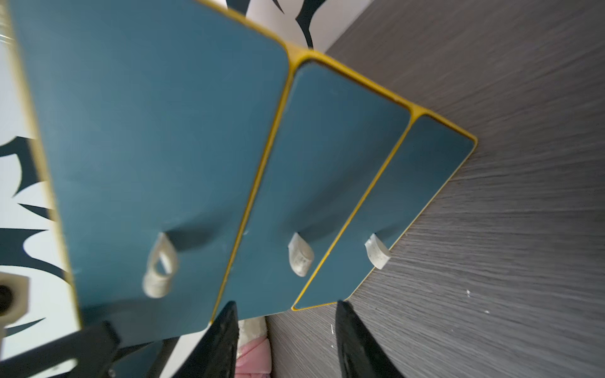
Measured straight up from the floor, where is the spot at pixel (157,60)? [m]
0.193 m
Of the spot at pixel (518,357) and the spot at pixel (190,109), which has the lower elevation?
the spot at pixel (518,357)
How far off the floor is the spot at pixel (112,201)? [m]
0.206 m
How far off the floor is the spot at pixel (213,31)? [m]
0.179 m
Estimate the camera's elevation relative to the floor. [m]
0.183 m
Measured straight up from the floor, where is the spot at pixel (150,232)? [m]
0.193 m
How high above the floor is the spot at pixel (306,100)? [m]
0.143 m
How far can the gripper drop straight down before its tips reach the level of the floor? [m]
0.133 m
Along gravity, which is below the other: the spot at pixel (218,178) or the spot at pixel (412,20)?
the spot at pixel (412,20)
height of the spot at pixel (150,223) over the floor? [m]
0.193 m
